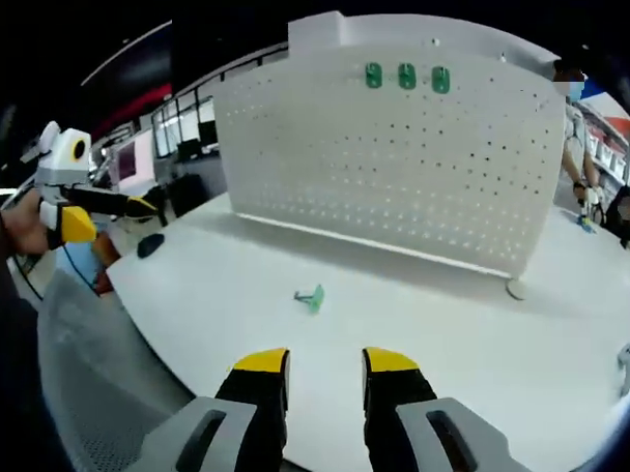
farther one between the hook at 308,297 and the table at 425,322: the hook
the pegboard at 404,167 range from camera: 320 mm
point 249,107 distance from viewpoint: 401 mm
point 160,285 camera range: 360 mm
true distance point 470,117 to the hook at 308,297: 365 mm
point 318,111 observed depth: 341 mm
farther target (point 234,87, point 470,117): point 234,87
